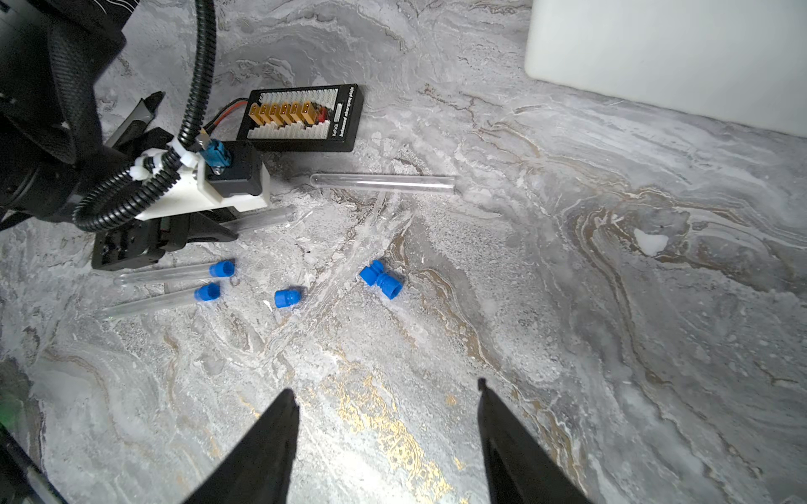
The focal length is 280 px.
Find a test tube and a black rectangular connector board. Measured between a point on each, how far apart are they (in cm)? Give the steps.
Test tube: pixel (346, 181), depth ≈ 29.2 cm
Black rectangular connector board: pixel (292, 118), depth ≈ 32.0 cm
Difference in the image plane ≈ 9.7 cm
Depth difference = 32.0 − 29.2 = 2.8 cm
Total distance = √(difference in the image plane² + depth difference²) = √(9.7² + 2.8²) = 10.1 cm
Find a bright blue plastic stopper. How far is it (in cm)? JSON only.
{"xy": [222, 270], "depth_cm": 29.4}
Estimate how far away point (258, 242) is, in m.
0.305
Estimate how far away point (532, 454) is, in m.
0.068
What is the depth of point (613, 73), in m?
0.228
